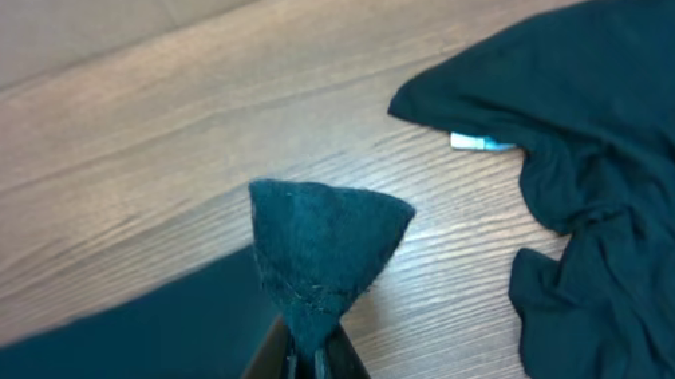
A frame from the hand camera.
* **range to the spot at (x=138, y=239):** 0.499 meters.
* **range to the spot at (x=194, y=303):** 0.468 meters.
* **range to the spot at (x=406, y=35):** 0.550 meters.
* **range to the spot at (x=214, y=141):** 0.530 meters.
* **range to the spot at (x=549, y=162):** 0.457 meters.
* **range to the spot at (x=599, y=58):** 0.492 meters.
